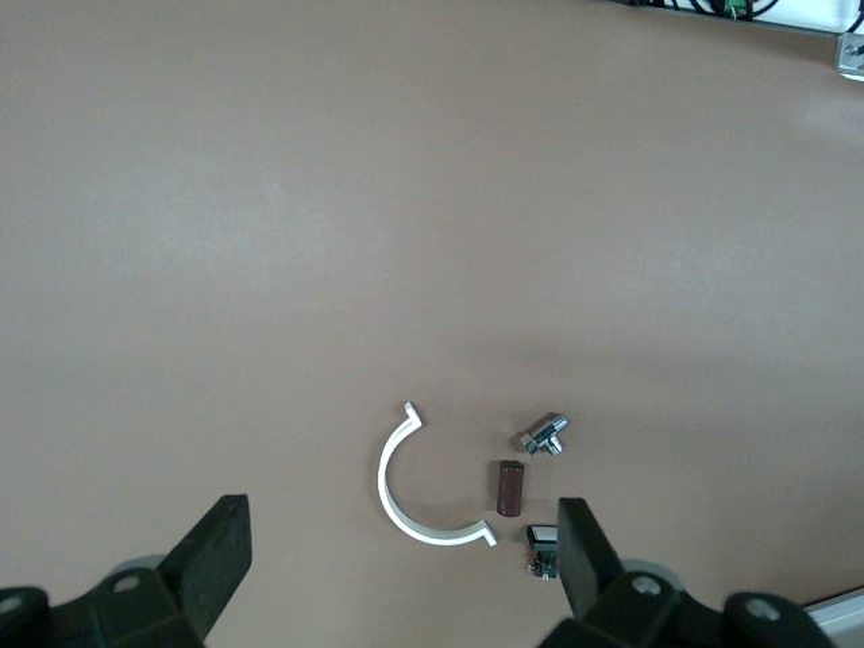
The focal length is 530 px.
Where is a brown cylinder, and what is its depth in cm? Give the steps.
Location: (510, 471)
Endpoints: (507, 516), (512, 461)
Size in the image = √((512 − 507)² + (516 − 461)²) = 55 px
Physical size ≈ 6.7 cm
Depth = focal length × physical size ÷ size in the image = 530 × 6.7 ÷ 55 = 64.6 cm
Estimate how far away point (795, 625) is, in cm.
9.3
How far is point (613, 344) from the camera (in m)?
0.634
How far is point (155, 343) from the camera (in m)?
0.602
